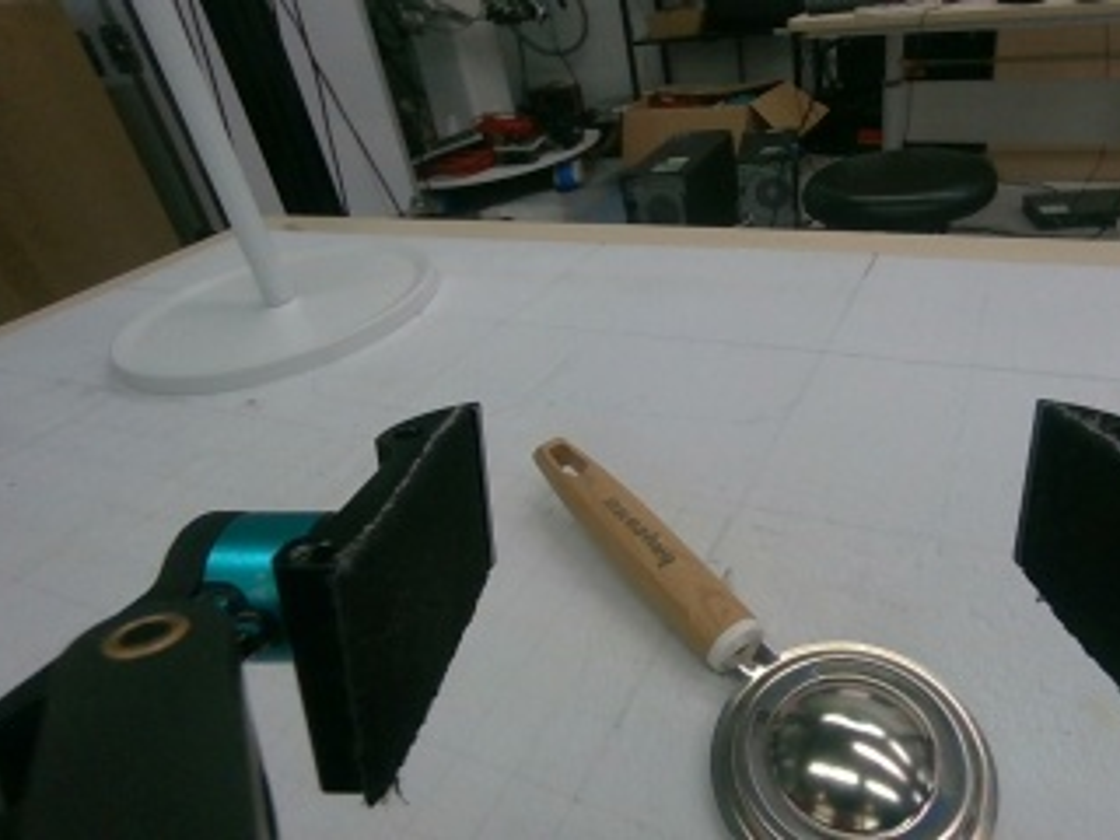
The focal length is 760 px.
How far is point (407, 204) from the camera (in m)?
2.68
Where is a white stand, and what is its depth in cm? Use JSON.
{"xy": [274, 316], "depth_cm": 50.0}
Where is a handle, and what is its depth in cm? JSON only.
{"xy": [663, 568], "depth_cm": 24.4}
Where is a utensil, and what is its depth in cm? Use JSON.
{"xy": [848, 743], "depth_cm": 20.2}
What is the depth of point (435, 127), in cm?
342.4
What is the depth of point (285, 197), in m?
1.55
